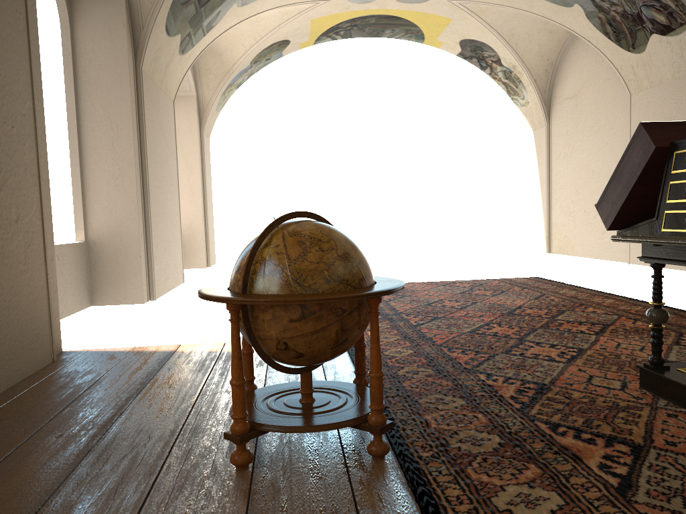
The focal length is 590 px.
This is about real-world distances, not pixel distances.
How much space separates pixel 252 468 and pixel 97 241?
26.5 feet

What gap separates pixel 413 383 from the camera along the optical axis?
4.84m

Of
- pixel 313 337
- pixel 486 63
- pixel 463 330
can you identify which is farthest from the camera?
pixel 486 63

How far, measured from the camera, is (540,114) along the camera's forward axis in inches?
769

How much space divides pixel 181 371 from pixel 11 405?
1441 mm

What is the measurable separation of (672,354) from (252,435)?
4.19 metres

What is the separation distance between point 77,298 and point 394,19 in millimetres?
13339

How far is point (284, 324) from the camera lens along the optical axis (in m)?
3.31

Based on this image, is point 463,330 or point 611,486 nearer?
point 611,486

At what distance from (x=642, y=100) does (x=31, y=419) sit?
14.6 m

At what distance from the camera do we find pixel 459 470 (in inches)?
125

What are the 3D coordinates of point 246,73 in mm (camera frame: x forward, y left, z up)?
(19094, 3112, 6293)

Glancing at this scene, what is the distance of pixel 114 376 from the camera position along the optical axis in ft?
18.1

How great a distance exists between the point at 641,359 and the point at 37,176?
6074mm

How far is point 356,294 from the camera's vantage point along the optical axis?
10.4 ft

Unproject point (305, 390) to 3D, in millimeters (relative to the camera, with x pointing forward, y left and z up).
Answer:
(3735, 234, -766)

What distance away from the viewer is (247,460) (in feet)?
10.9

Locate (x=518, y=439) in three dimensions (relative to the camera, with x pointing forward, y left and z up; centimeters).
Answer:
(357, -105, -103)

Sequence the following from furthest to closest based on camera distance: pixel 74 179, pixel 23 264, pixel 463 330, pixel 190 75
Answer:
1. pixel 190 75
2. pixel 74 179
3. pixel 463 330
4. pixel 23 264

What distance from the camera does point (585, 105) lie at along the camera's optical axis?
56.0 ft

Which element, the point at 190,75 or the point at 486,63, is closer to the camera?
the point at 190,75

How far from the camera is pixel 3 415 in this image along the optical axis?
4443 mm
